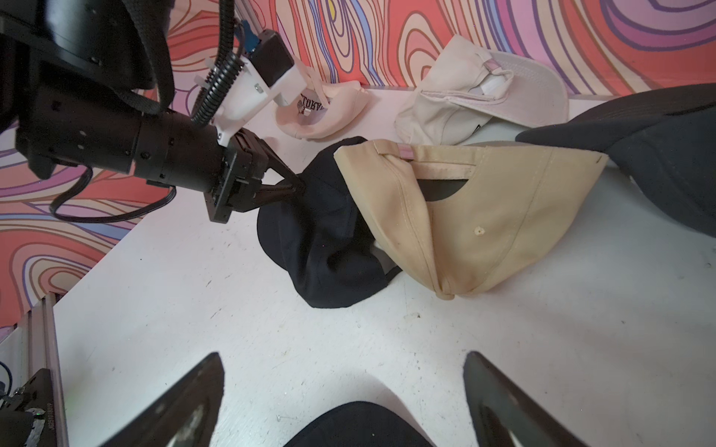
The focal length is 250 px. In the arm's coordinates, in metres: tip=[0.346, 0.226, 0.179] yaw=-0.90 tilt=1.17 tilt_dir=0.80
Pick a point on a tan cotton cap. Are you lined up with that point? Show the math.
Tan cotton cap: at (461, 241)
Going straight down, the gripper lands at: (405, 410)
Error right in the picture ≈ 0.078 m
Error up in the picture ≈ 0.124 m
Picture right, in the arm's axes = (cos(yaw), sin(yaw)) = (cos(-0.90), sin(-0.90)) = (0.622, -0.783)
Picture up, in the arm's axes = (-sin(yaw), cos(yaw)) = (0.783, 0.622)
Move = error right · picture right + error up · picture up = 0.078 · (0.622, -0.783) + 0.124 · (0.783, 0.622) = (0.146, 0.016) m
New position = tip + move = (0.346, 0.226) + (0.146, 0.016) = (0.492, 0.242) m
Distance to move = √(0.146² + 0.016²) = 0.147 m
Lined up (within 0.02 m)? 0.147 ≥ 0.02, so no
